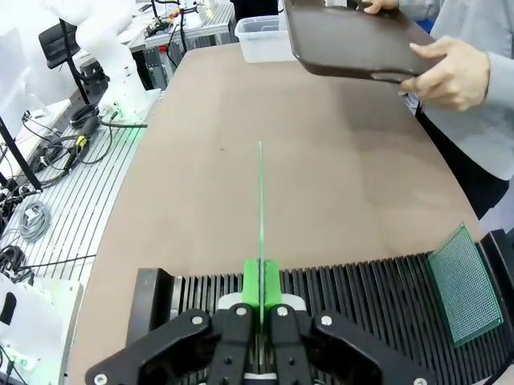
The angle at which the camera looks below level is 47°.
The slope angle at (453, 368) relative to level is 2°.
